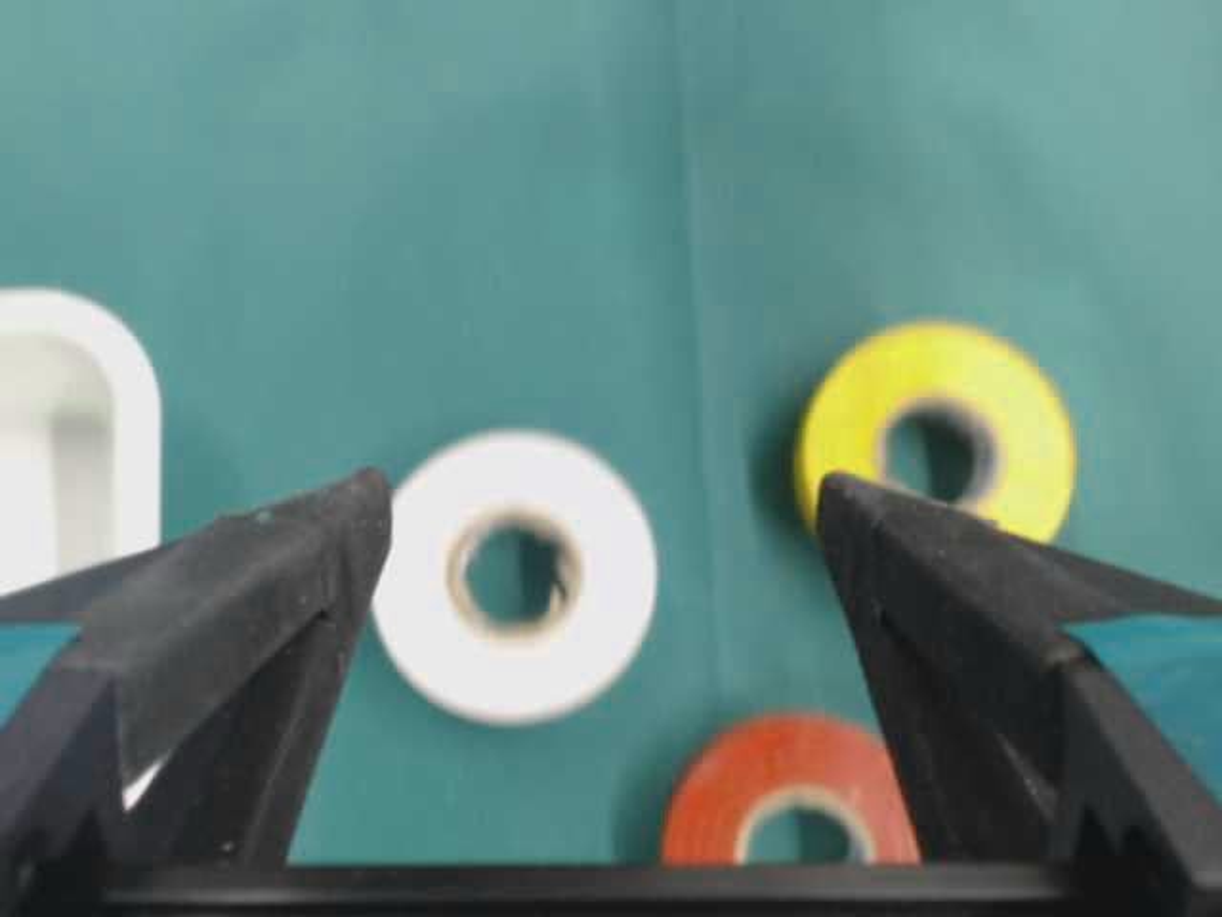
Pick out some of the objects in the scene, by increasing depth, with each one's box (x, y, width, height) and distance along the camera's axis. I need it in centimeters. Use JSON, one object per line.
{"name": "red tape roll", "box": [663, 714, 257, 151], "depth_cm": 32.3}
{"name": "white tape roll", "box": [374, 432, 283, 292], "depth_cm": 32.6}
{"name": "yellow tape roll", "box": [796, 323, 279, 218], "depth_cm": 33.8}
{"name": "white plastic tray", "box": [0, 288, 160, 306], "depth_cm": 33.9}

